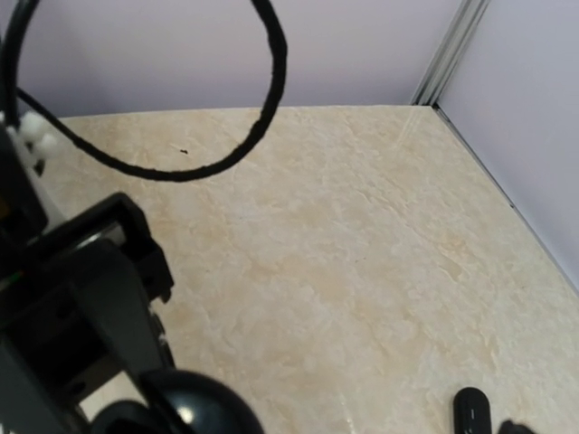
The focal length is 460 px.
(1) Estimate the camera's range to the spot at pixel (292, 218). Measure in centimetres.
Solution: 55.9 centimetres.
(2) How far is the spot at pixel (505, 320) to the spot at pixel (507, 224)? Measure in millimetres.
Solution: 183 millimetres.
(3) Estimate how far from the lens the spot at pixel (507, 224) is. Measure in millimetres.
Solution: 659 millimetres.
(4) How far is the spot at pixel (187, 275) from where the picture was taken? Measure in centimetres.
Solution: 47.0 centimetres.
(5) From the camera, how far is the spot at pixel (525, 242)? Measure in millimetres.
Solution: 642 millimetres.
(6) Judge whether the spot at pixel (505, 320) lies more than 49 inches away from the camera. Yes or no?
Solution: No.
